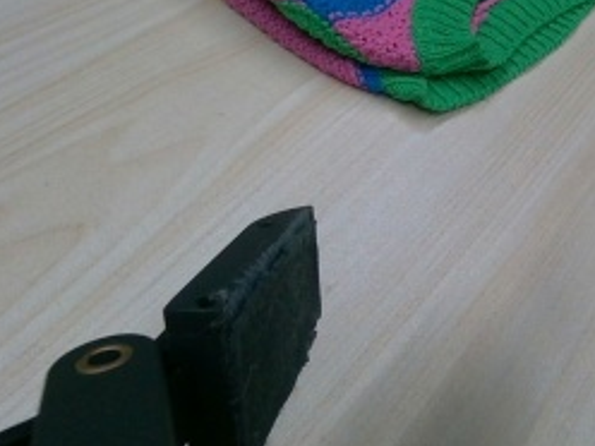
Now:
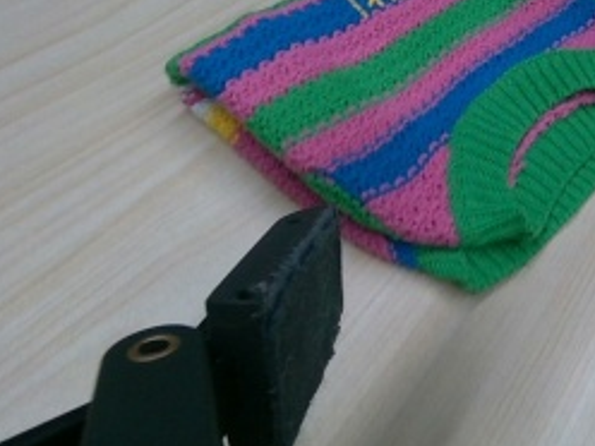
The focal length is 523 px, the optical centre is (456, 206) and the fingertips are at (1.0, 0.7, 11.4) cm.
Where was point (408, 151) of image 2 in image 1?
out of view
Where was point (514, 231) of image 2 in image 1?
[471, 58]
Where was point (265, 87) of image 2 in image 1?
out of view
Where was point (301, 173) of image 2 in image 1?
[276, 0]
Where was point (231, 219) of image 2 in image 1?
[219, 52]
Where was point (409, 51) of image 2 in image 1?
out of view
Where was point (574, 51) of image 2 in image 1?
out of view
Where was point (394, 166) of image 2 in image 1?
[363, 2]
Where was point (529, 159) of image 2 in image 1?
[492, 14]
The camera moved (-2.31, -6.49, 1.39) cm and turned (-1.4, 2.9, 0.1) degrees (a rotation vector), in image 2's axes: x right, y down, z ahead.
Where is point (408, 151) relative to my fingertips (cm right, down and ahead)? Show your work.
Match in image 1: out of view, so can't triangulate
Depth by eye ≈ 17.3 cm
Right of the camera = (x − centre x) × depth ÷ focal length = (408 − 456) × 17.3 ÷ 523 = -1.6 cm
Down from the camera = (y − centre y) × depth ÷ focal length = (151 − 206) × 17.3 ÷ 523 = -1.8 cm
Offset = (right, down, depth) − fingertips = (-1.6, -1.8, 17.3) − (1.0, 0.7, 11.4) = (-2.6, -2.5, 5.9) cm
Between the fingers? no
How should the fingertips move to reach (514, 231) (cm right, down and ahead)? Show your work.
Match in image 1: (471, 58)
Lens distortion: small
Without the rotation = (471, 58) rotated by (1.4, -2.9, -0.1) degrees = (444, 44)
Disparity in y = 44 − 231 = -187 px
Pixels from centre = 44 − 206 = -162 px
Depth = (focal length × move down − pixels from centre × move ahead) ÷ disparity = (523 × (-6.49) − (-162) × 1.39) ÷ (-187) = (-3394.27 − (-225.18)) ÷ (-187) = -3169.09 ÷ (-187) = 16.9 cm
Right of the camera = (x − centre x) × depth ÷ focal length = (514 − 456) × 16.9 ÷ 523 = 1.9 cm
Down from the camera = (y − centre y) × depth ÷ focal length = (231 − 206) × 16.9 ÷ 523 = 0.8 cm
Offset = (right, down, depth) − fingertips = (1.9, 0.8, 16.9) − (1.0, 0.7, 11.4) = (0.9, 0.1, 5.5) cm
Between the fingers? no
